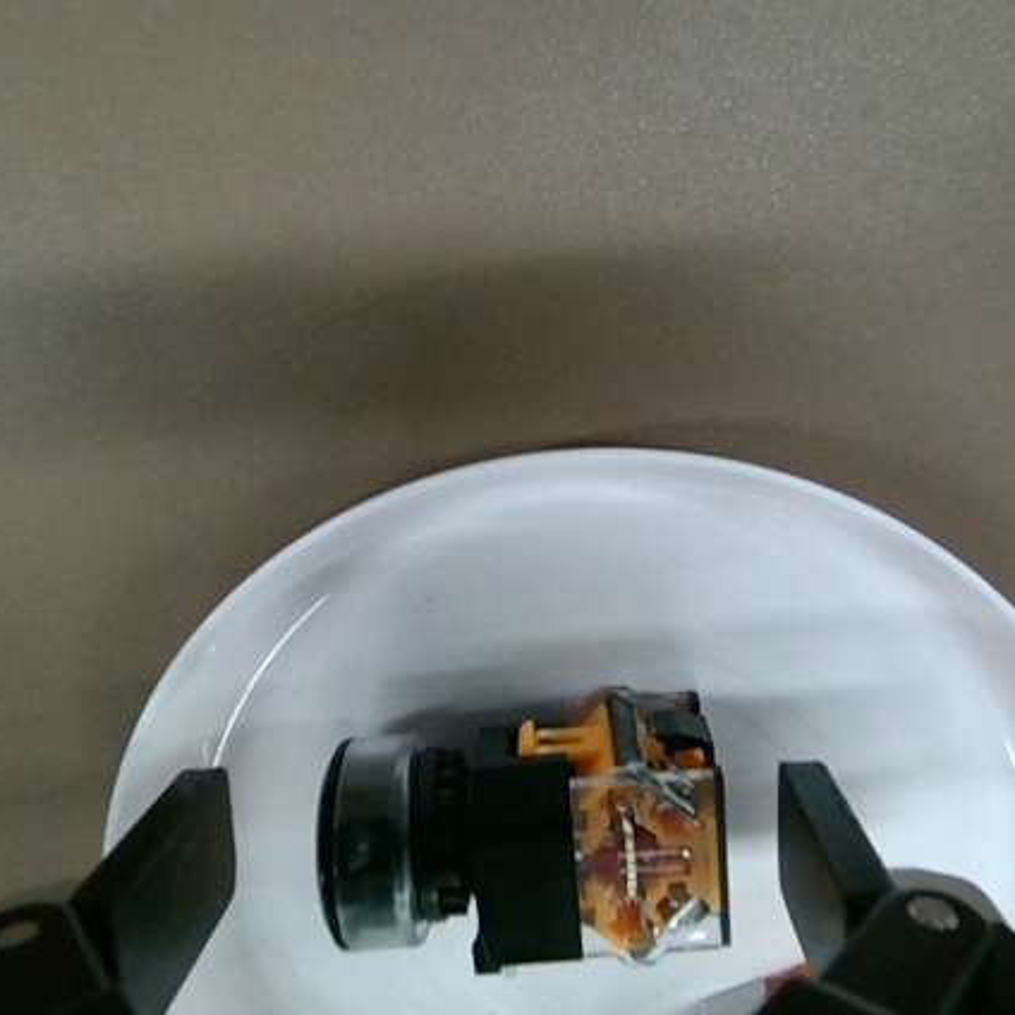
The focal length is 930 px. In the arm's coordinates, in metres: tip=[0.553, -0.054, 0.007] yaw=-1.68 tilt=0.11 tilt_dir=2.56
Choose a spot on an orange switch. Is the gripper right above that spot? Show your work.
Orange switch: pixel (539, 836)
Going straight down, the gripper lands at: (504, 781)
Offset right in the picture ≈ 0.007 m
Offset up in the picture ≈ 0.000 m
Picture right, in the arm's axes = (cos(yaw), sin(yaw)) = (cos(-1.68), sin(-1.68)) = (-0.109, -0.994)
Picture up, in the arm's axes = (-sin(yaw), cos(yaw)) = (0.994, -0.109)
Move = offset right × picture right + offset up × picture up = 0.007 × (-0.109, -0.994) + 0.000 × (0.994, -0.109) = (-0.001, -0.007) m
New position = tip + move = (0.553, -0.054) + (-0.001, -0.007) = (0.552, -0.061) m
Distance to move = √((-0.001)² + (-0.007)²) = 0.007 m
Lined up (within 0.02 m)? 0.007 < 0.02, so yes
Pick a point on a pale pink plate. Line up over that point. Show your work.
Pale pink plate: pixel (800, 587)
Going straight down, the gripper lands at: (504, 781)
Offset right in the picture ≈ 0.053 m
Offset up in the picture ≈ 0.034 m
Picture right, in the arm's axes = (cos(yaw), sin(yaw)) = (cos(-1.68), sin(-1.68)) = (-0.109, -0.994)
Picture up, in the arm's axes = (-sin(yaw), cos(yaw)) = (0.994, -0.109)
Move = offset right × picture right + offset up × picture up = 0.053 × (-0.109, -0.994) + 0.034 × (0.994, -0.109) = (0.028, -0.056) m
New position = tip + move = (0.553, -0.054) + (0.028, -0.056) = (0.581, -0.110) m
Distance to move = √(0.028² + (-0.056)²) = 0.063 m
Lined up to begin with (within 0.02 m)? 0.063 ≥ 0.02, so no
